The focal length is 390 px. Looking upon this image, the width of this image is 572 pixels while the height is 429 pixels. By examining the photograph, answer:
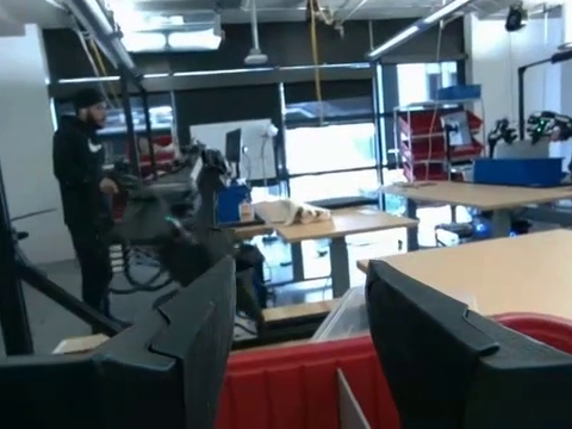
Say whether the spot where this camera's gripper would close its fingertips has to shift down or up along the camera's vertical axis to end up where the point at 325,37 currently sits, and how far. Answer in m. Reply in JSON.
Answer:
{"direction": "up", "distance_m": 2.167}

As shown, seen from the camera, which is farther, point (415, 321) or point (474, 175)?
point (474, 175)

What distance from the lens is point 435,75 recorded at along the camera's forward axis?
4944 millimetres

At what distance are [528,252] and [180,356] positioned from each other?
1251 millimetres

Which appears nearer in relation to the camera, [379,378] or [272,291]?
[379,378]

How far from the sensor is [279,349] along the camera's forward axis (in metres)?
0.355

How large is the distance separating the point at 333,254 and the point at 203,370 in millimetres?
2264

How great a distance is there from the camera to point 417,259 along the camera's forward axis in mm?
1138

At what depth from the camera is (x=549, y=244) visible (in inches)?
45.15

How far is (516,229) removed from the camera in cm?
274.4

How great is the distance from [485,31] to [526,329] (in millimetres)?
5402

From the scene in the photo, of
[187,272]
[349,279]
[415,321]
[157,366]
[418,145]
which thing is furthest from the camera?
[418,145]

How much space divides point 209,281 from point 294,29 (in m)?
5.103

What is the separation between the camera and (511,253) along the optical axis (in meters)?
1.104

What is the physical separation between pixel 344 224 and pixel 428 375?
218.1 cm

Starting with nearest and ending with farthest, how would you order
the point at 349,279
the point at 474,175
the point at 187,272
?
the point at 187,272, the point at 349,279, the point at 474,175

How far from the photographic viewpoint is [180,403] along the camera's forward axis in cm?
6.1

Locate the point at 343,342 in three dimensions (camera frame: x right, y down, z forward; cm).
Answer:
(5.3, 11.8, 36.1)

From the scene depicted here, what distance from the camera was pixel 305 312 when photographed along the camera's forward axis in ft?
3.010

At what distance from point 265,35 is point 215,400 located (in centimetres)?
503.0

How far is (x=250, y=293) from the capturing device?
573 millimetres

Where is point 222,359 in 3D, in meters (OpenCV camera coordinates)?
(-0.015, 0.033, 0.088)

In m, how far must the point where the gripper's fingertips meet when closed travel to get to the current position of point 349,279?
2.276

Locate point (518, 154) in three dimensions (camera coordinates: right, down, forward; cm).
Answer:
(176.1, -45.7, 300.1)

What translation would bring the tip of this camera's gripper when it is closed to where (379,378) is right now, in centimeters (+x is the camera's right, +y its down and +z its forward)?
(7.8, 13.1, 24.7)

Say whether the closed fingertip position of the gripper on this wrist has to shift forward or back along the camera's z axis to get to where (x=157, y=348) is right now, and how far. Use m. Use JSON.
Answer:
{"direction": "back", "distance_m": 0.049}

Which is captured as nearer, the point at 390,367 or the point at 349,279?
the point at 390,367
